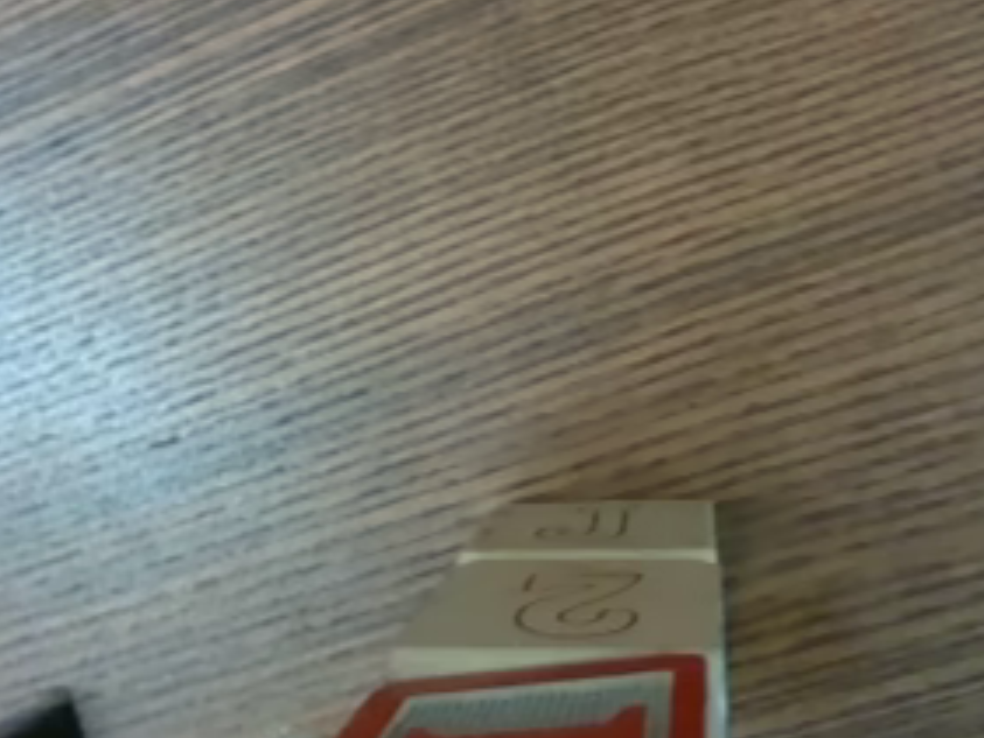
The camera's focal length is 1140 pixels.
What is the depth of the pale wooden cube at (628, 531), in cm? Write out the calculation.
Real size ≈ 3.0 cm
Opposite edges: (477, 531), (716, 531)
Size in pixels = 716 - 477 = 239 px
Distance = focal length · real size / size in pixels = 1140 · 3.0 / 239 = 14.3 cm
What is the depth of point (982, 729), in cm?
15.6
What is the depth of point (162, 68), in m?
0.16
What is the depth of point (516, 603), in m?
0.12
